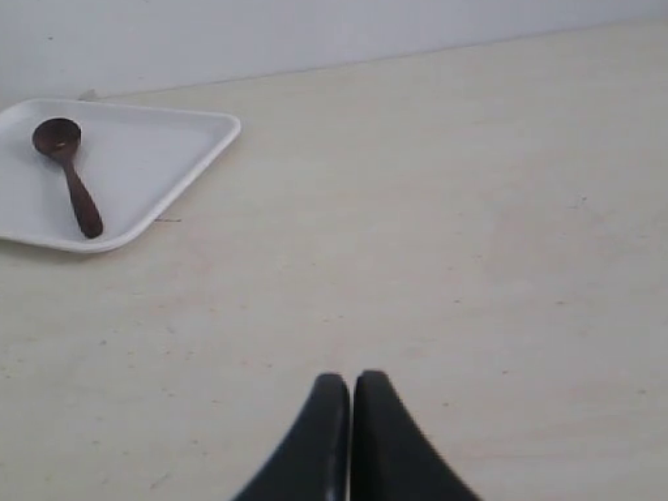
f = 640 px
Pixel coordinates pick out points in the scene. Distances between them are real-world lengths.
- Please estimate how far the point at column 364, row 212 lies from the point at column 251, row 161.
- Roughly 12.7 centimeters in a straight line.
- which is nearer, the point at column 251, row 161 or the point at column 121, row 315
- The point at column 121, row 315 is the nearer one.
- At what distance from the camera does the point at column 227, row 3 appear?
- It's 61.1 centimeters away.
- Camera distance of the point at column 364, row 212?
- 44.9 centimeters, roughly.
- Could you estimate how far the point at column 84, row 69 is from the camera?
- Roughly 64.6 centimeters.
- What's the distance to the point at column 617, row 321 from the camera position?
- I'd say 34.1 centimeters.
